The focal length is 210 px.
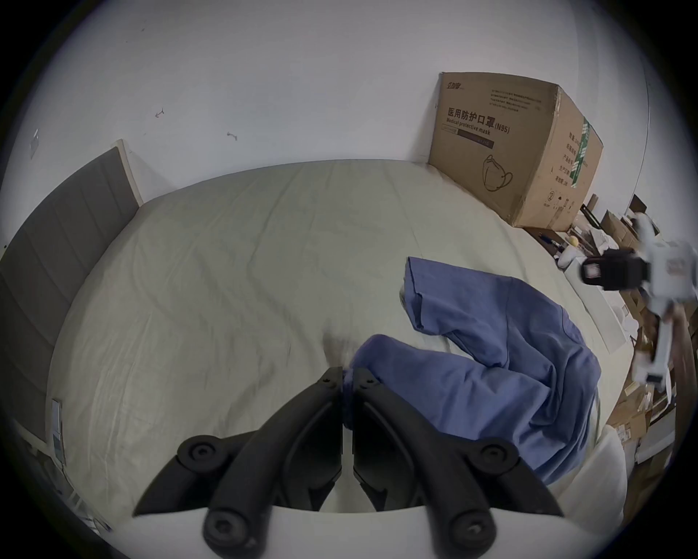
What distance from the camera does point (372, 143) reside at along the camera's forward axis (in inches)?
32.14

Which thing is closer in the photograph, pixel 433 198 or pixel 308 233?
pixel 308 233

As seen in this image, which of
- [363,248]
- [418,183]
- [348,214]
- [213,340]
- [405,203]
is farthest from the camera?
[418,183]

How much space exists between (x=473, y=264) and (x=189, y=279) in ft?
1.792

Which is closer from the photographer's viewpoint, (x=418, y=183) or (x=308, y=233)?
(x=308, y=233)

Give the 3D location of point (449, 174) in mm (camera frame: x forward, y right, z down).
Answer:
(779, 449, -476)

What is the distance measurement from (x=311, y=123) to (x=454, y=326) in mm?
901

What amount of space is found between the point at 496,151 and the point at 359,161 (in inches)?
21.75

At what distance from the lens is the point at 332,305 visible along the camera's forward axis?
11.34 inches

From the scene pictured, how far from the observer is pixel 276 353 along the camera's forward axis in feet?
0.768

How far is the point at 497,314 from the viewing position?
274 millimetres

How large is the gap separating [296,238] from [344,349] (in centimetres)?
24.4

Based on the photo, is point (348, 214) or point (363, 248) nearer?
point (363, 248)

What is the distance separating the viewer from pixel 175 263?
341 mm

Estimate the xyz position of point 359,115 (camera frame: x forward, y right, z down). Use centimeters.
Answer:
(70.9, 4.5, -71.1)

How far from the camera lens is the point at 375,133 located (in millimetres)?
778

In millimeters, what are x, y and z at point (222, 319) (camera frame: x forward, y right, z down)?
(261, -184, 57)

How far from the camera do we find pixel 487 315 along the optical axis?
0.894 feet

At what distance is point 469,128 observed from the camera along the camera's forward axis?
57.1 centimetres

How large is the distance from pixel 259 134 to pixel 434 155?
82.1 cm

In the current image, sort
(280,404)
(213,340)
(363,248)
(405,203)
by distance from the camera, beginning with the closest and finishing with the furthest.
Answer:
(280,404)
(213,340)
(363,248)
(405,203)

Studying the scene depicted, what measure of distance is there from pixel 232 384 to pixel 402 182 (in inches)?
28.13

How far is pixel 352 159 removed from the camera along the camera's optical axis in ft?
2.689
